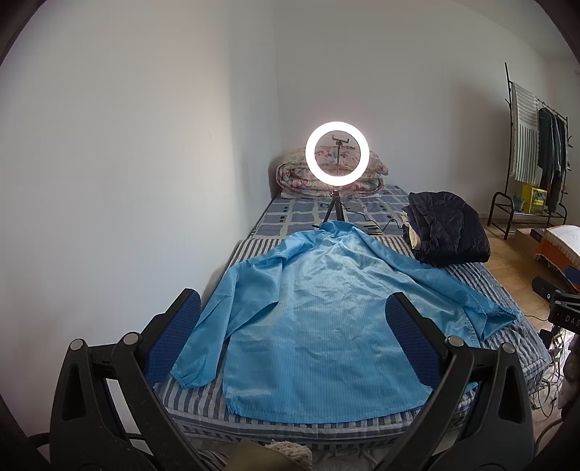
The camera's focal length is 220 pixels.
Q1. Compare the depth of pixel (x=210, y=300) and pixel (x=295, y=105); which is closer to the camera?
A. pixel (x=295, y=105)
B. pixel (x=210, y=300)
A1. B. pixel (x=210, y=300)

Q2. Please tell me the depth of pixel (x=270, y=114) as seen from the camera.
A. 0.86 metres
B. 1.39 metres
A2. B. 1.39 metres

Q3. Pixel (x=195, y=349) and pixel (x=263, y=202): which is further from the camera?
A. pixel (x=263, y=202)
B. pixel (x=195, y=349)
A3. A. pixel (x=263, y=202)

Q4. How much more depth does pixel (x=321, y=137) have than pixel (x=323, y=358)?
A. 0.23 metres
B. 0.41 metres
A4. B. 0.41 metres

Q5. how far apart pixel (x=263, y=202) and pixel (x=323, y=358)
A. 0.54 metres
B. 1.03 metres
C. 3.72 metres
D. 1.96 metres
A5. B. 1.03 metres

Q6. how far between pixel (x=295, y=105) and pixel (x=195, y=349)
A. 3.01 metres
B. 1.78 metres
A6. B. 1.78 metres

